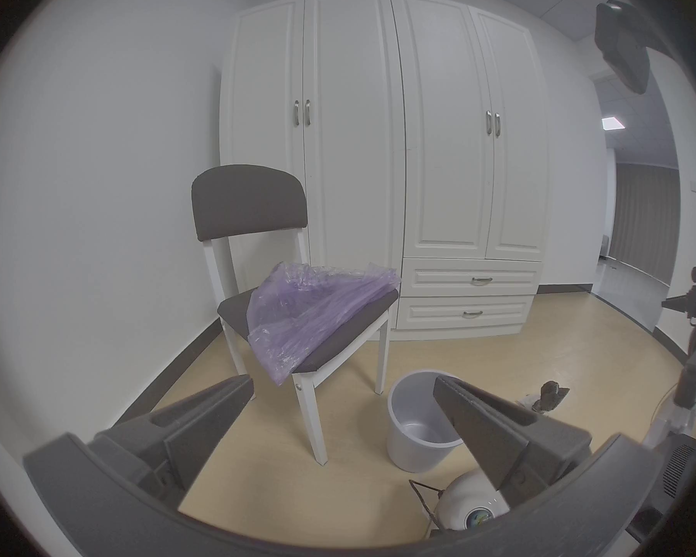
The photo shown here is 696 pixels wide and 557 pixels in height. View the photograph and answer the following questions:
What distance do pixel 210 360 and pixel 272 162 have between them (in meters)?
0.97

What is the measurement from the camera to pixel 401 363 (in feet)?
2.78

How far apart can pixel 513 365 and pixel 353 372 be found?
76.4 centimetres

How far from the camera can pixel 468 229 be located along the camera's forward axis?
0.78m

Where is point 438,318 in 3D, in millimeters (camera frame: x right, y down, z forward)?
(452, 197, 935)

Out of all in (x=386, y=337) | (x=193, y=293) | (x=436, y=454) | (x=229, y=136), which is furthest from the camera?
(x=193, y=293)

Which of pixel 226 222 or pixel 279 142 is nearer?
pixel 226 222

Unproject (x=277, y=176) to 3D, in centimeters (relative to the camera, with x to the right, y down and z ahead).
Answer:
(-22.5, -32.8, 58.0)

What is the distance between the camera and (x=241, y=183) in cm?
48.5

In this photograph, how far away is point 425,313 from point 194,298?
1.16m

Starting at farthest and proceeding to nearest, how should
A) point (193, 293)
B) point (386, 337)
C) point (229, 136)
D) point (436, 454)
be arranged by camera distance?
point (193, 293), point (229, 136), point (386, 337), point (436, 454)

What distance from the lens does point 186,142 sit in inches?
26.49

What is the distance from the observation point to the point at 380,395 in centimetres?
69.0

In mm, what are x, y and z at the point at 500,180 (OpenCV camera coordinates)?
(664, -424, 689)

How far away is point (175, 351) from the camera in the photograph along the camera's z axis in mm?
697

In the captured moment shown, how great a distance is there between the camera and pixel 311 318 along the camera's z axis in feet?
1.16

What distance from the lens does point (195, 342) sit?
83.1cm

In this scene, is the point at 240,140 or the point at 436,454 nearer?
the point at 436,454

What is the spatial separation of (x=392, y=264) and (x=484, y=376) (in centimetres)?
64.7

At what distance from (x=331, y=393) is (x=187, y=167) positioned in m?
1.22

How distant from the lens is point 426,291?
0.88 m

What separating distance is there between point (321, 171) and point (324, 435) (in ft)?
3.10
